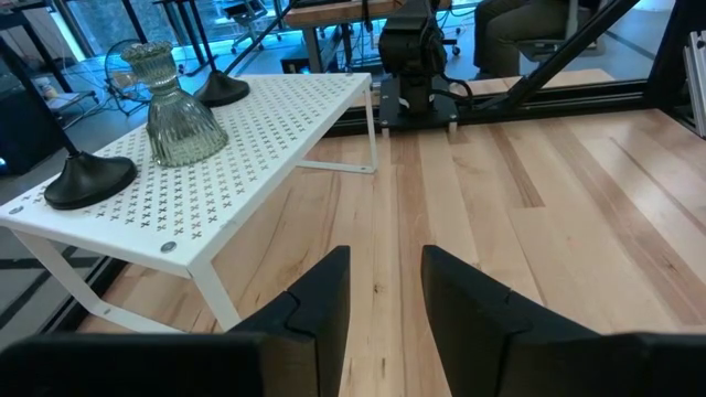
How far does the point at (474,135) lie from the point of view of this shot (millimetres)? 546
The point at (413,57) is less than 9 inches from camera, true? no
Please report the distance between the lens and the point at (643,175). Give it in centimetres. 41.6
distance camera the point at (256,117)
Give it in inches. 14.7
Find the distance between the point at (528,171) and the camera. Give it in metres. 0.455
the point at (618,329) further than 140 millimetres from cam yes
